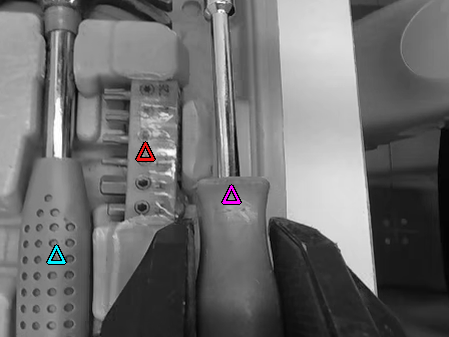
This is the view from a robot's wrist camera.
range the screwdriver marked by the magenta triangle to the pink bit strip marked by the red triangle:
4 centimeters.
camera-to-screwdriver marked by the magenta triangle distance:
9 centimeters.
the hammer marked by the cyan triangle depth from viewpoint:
11 centimeters.
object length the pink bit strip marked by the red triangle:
4 centimeters.
